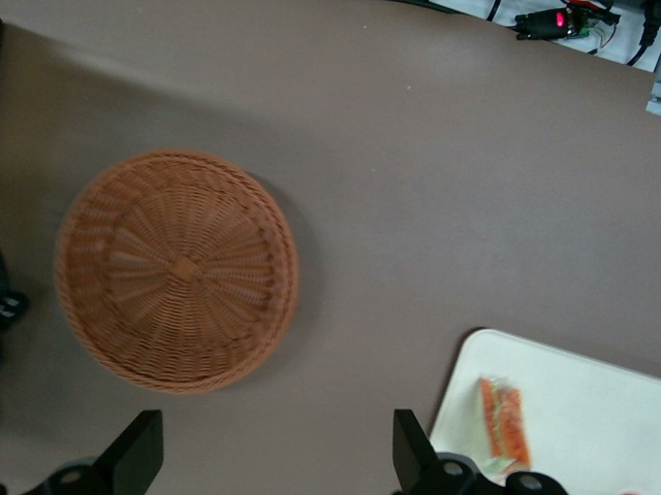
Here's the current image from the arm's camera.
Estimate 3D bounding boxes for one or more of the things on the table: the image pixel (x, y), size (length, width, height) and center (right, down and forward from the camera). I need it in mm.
- brown wicker basket: [177, 270], [284, 282, 55], [-185, 30, 502] mm

